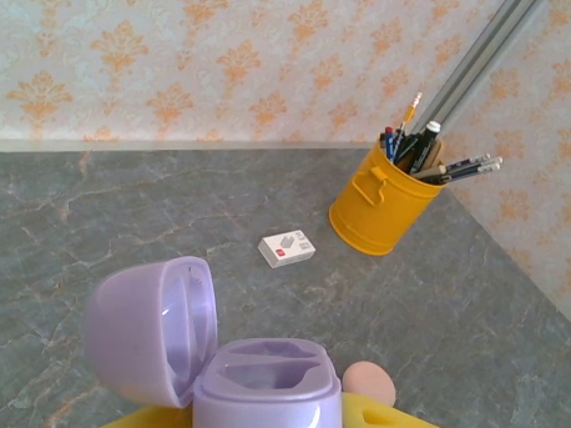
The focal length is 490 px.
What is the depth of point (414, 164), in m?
0.548
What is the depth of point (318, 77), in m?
0.656
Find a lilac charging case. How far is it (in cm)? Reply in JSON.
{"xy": [263, 394], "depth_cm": 6.3}
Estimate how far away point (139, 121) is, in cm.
56.5
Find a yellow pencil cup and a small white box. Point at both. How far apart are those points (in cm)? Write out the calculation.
Yellow pencil cup: at (383, 200), depth ≈ 52.7 cm
Small white box: at (288, 247), depth ≈ 50.9 cm
Offset across the image ≈ 11.4 cm
Depth offset = 52.7 − 50.9 = 1.8 cm
Distance = √(offset across the image² + depth offset²) = √(11.4² + 1.8²) = 11.5 cm
